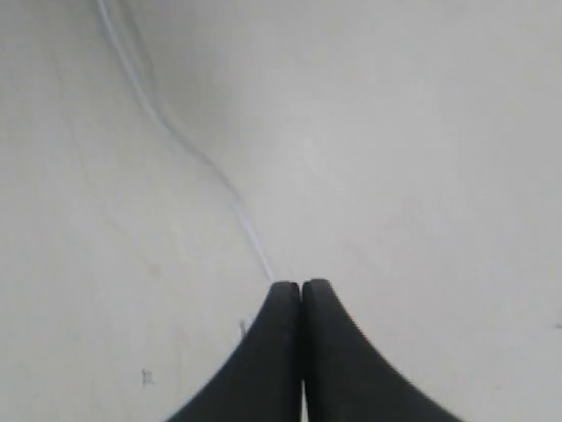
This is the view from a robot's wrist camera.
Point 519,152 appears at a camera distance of seven inches.
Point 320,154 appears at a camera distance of seven inches.
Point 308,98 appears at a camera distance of seven inches.
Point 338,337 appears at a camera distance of four inches.
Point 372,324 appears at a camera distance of seven inches.
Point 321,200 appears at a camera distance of seven inches.
